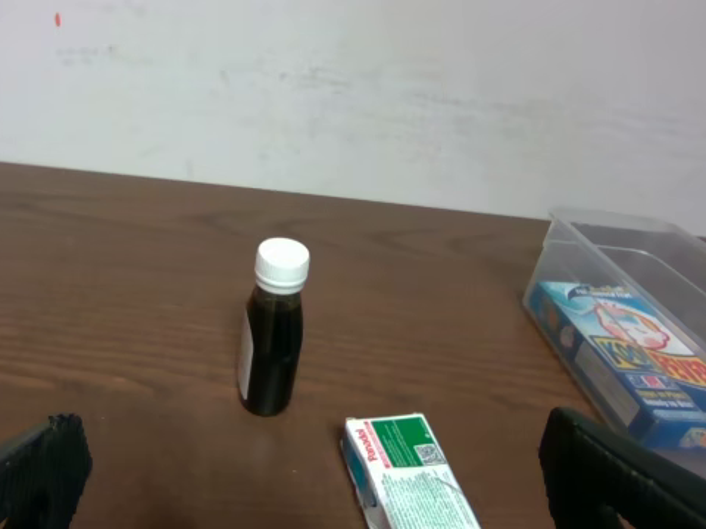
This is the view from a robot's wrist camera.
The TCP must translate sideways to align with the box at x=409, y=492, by 2.2 in to the right.
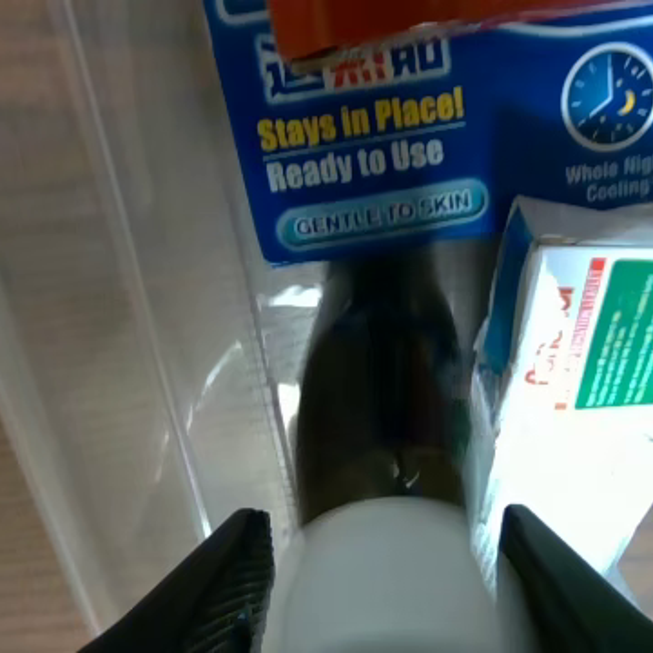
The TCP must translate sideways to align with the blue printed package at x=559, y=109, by 1.5 in to the right.
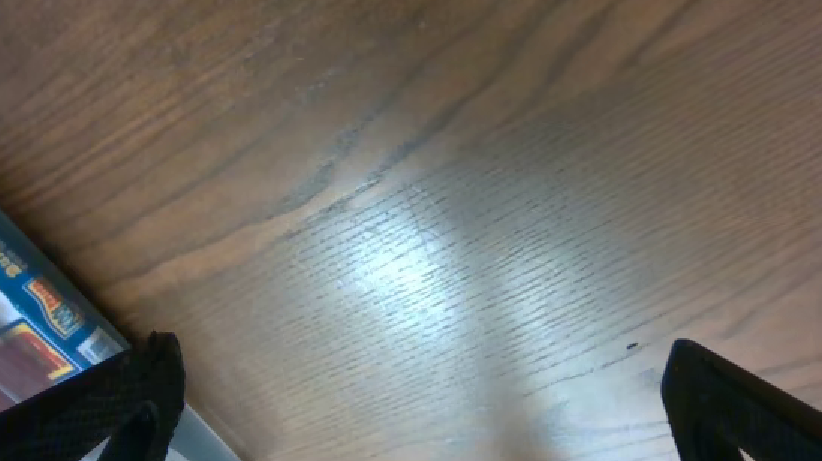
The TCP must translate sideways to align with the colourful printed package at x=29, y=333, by 7.9 in to the left.
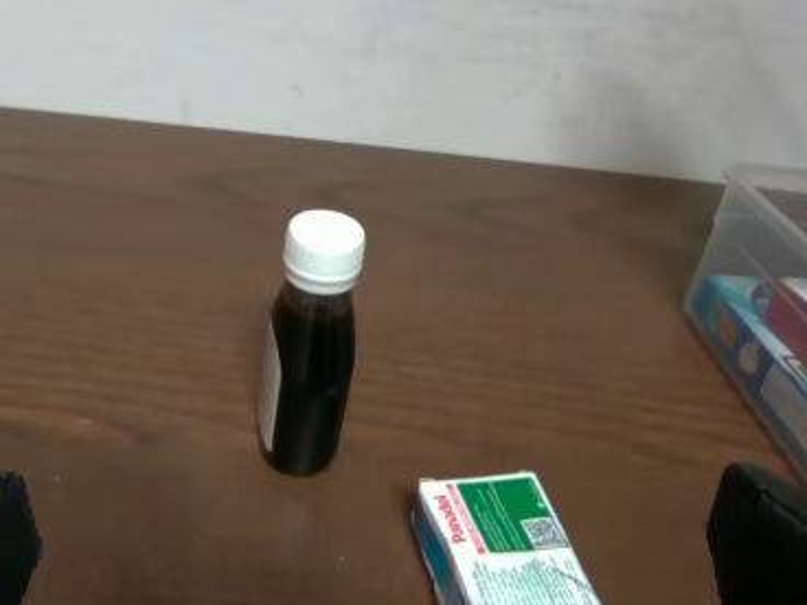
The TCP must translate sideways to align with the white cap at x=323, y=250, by 0.4 in to the left.
